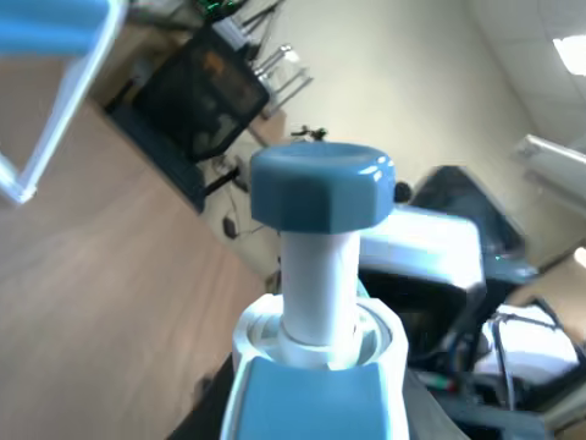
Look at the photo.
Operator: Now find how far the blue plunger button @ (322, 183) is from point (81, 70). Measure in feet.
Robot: 1.6 feet.
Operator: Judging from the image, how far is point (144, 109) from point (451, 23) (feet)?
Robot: 8.0 feet.
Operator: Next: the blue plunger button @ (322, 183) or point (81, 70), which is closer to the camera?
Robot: The blue plunger button @ (322, 183).
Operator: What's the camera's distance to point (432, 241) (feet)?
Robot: 0.4 feet.
